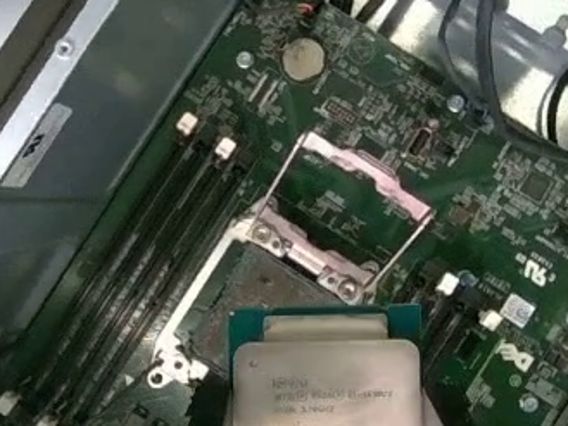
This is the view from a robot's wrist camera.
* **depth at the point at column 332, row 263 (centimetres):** 31
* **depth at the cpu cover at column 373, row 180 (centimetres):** 32
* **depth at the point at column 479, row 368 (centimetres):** 29
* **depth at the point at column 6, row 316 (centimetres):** 31
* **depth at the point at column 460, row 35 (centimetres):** 33
